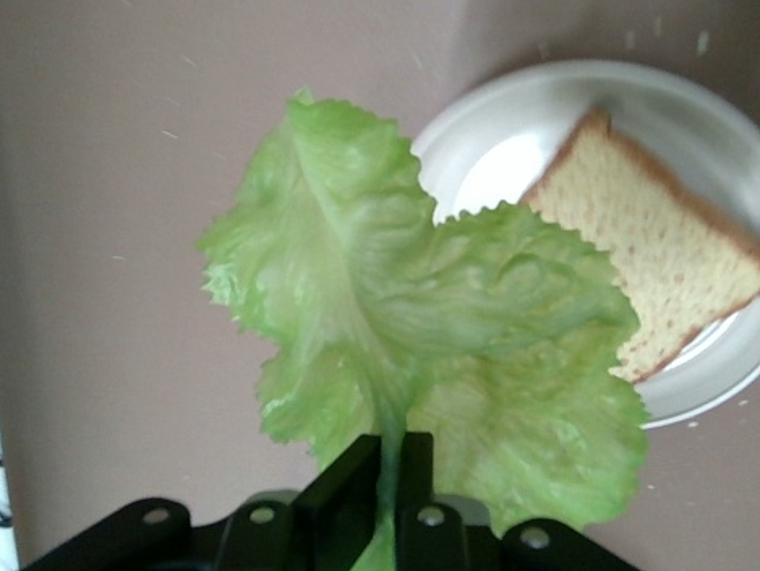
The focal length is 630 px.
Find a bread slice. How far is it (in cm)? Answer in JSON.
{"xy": [660, 265], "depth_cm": 29.3}
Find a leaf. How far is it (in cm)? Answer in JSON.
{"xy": [414, 344], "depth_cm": 15.3}
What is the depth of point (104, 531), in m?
0.103
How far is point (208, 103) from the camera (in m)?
0.356
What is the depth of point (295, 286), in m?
0.153
